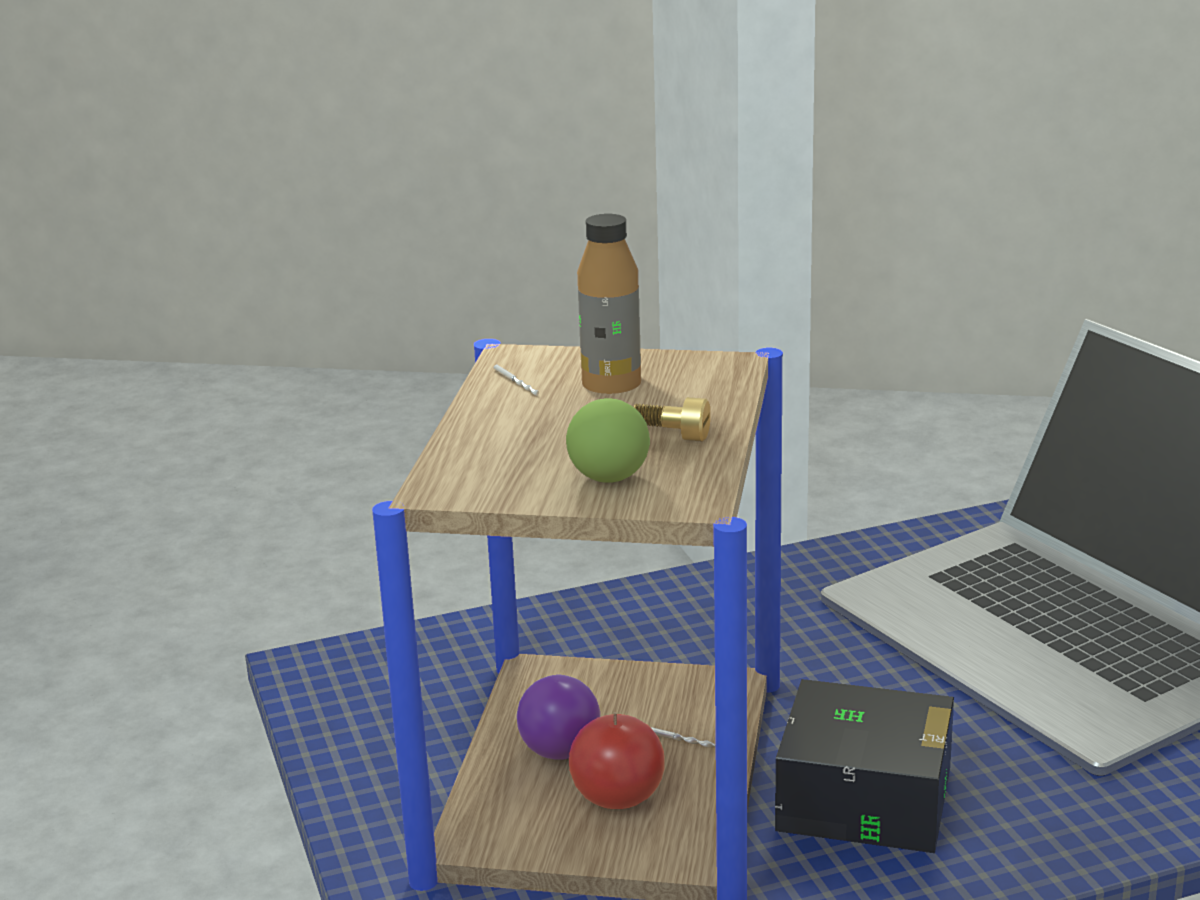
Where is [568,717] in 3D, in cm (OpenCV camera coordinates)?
(-2.4, 20.8, 141.1)

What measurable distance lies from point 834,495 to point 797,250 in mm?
805

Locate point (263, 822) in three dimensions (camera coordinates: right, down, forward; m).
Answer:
(-0.503, 0.556, 2.714)

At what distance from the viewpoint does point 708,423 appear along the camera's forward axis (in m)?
1.293

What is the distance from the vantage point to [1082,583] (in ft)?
5.520

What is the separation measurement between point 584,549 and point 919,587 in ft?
5.911

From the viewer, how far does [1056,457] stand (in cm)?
176.2

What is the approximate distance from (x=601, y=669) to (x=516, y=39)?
8.445 ft

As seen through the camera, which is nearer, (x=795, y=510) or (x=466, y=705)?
(x=466, y=705)

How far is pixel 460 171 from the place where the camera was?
4052 mm

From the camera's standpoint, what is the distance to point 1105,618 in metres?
1.624

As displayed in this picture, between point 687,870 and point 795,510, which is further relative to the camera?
point 795,510

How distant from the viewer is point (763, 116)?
2.838m

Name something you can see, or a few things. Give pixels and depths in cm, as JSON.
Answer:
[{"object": "bolt", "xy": [680, 417], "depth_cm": 128.2}, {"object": "ball", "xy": [555, 714], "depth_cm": 141.0}]

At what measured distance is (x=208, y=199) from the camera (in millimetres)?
4193

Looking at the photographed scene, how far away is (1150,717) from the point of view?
148.1 cm

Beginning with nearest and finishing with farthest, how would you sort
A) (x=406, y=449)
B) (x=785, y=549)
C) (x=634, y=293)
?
(x=634, y=293) → (x=785, y=549) → (x=406, y=449)

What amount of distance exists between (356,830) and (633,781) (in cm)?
22.3
